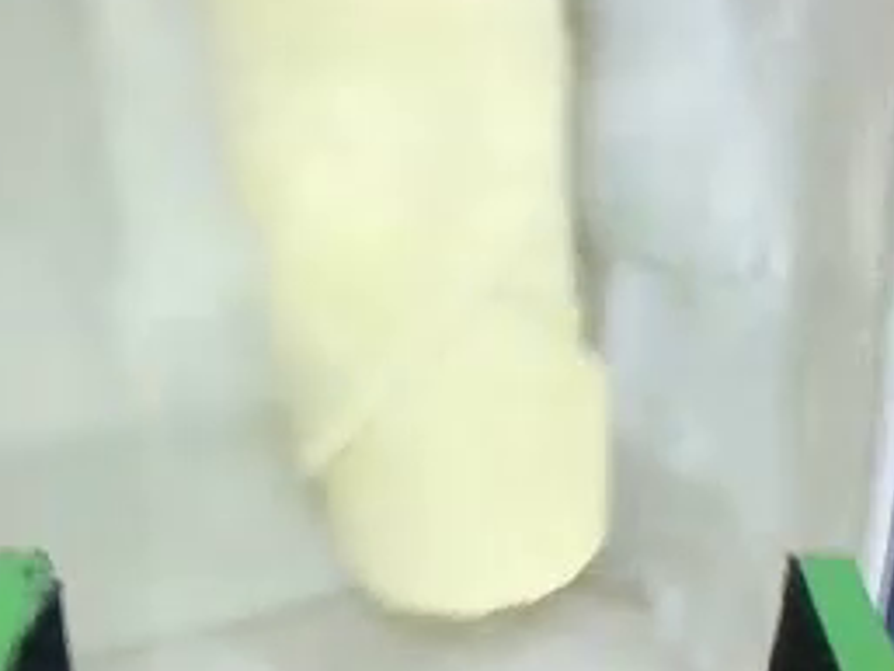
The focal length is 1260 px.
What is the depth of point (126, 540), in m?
0.337
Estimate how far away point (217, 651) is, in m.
0.348
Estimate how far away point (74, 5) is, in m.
0.288
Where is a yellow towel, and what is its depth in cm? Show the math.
Pixel: (408, 154)
Endpoints: (239, 182), (570, 140)
Size in pixels = sqrt((570 - 239)**2 + (182 - 140)**2) = 334 px
Physical size ~ 7.7 cm
Distance from the camera = focal length * physical size / size in pixels = 1260 * 7.7 / 334 = 29.0 cm
